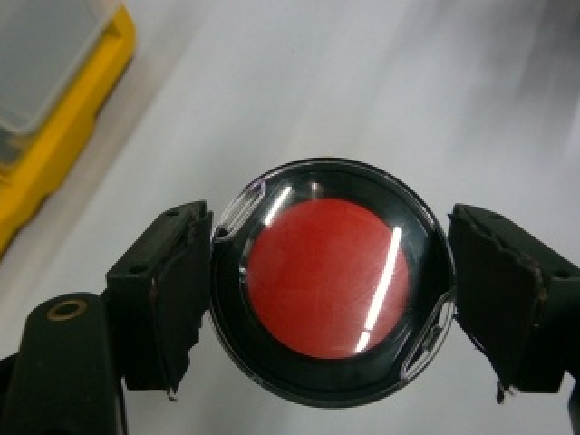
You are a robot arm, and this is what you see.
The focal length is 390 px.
is the red disc closer than 0.054 meters to the camera
Reply YES or NO.
NO
Estimate how far from the lens pixel [441, 318] is. Roughly is fine.
0.08 meters
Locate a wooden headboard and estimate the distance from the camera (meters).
I can't see the wooden headboard here.
